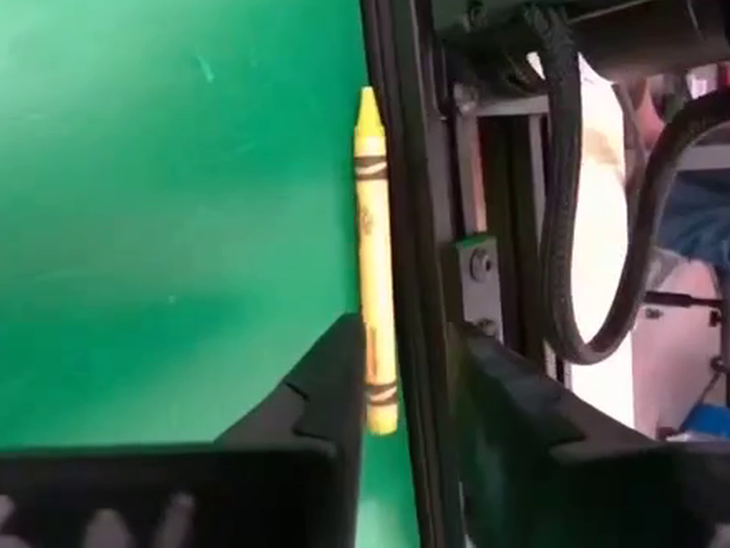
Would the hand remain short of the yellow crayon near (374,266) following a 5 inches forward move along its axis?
No

